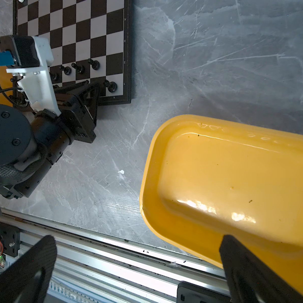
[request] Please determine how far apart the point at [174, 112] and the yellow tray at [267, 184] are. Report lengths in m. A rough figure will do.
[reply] Approx. 0.17 meters
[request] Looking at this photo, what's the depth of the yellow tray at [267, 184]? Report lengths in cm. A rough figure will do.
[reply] Approx. 26 centimeters
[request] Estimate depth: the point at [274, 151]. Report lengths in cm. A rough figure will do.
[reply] Approx. 25 centimeters
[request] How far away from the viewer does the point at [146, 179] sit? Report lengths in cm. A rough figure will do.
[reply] Approx. 24 centimeters
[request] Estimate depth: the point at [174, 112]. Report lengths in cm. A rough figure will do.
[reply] Approx. 30 centimeters
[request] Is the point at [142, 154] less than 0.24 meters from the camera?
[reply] No
